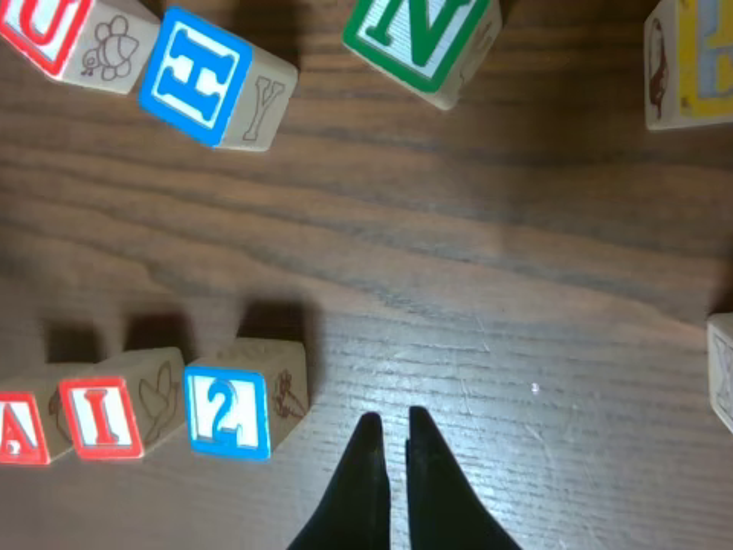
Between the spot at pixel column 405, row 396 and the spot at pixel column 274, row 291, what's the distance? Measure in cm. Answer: roughly 6.0 centimetres
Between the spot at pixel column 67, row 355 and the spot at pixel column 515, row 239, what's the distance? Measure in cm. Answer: roughly 19.1 centimetres
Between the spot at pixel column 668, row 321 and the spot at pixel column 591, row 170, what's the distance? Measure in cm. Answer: roughly 5.0 centimetres
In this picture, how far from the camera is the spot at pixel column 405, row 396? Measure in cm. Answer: roughly 17.3 centimetres
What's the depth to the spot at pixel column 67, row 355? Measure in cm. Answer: roughly 21.6 centimetres
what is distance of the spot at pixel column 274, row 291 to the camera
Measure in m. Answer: roughly 0.180 metres
